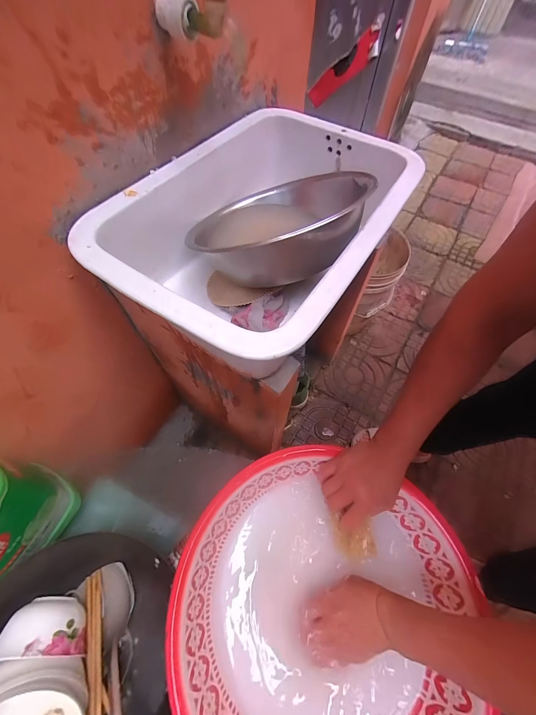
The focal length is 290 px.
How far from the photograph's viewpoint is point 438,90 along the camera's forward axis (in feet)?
6.14

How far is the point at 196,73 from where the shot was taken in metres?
0.49

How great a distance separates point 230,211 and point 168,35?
0.26m

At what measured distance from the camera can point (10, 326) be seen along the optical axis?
1.435 ft

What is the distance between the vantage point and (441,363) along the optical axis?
1.140 feet

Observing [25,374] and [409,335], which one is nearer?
[25,374]

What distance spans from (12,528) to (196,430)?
62.5 centimetres

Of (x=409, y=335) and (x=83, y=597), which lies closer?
(x=83, y=597)

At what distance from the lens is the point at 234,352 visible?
13.49 inches

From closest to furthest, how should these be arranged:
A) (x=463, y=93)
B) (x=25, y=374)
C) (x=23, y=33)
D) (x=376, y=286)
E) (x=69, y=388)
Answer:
(x=23, y=33)
(x=25, y=374)
(x=69, y=388)
(x=376, y=286)
(x=463, y=93)

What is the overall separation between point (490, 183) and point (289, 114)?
1759mm

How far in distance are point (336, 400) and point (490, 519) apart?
0.70 meters

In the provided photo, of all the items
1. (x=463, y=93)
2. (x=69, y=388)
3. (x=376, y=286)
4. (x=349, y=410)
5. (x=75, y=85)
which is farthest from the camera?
(x=463, y=93)

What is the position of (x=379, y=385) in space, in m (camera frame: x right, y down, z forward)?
(0.436, 0.108, 1.149)

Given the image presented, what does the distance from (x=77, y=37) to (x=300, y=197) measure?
0.42 m

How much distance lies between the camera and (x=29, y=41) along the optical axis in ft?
1.03

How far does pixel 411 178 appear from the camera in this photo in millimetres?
529

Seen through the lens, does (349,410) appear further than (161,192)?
Yes

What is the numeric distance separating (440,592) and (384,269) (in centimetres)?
98.0

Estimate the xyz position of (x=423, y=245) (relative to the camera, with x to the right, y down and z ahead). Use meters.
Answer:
(0.797, -0.576, 1.505)

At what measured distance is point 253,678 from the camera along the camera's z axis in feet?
1.28

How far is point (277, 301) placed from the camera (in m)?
0.55

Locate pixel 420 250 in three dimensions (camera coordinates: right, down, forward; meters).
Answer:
(0.777, -0.546, 1.489)
